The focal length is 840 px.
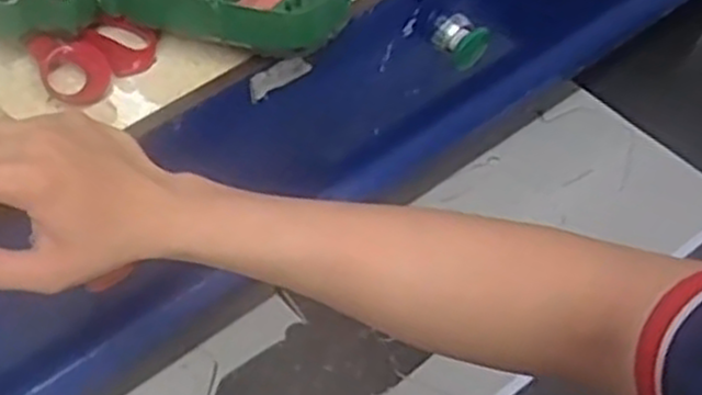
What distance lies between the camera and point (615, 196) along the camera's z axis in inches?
35.66

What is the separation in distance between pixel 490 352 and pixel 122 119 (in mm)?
262

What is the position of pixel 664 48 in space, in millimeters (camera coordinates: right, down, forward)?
(350, -171, 1028)

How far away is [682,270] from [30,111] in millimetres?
388

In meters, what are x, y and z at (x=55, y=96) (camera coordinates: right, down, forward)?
(-0.191, -0.065, 0.522)

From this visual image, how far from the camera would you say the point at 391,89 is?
0.679 m

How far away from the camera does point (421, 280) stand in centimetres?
47.6

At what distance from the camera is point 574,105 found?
973 millimetres

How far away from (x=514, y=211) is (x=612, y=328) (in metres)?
0.434

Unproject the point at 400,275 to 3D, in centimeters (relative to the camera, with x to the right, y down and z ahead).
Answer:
(2.5, 4.2, 47.6)

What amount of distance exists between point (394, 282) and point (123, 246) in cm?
15.0

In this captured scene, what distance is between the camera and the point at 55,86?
541 millimetres

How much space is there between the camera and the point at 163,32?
548 mm

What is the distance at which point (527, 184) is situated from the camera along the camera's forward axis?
903mm

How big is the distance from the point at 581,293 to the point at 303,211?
0.493 feet

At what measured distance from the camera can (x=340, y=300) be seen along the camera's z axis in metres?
0.484

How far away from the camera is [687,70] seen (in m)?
1.013

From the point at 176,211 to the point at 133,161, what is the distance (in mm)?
41
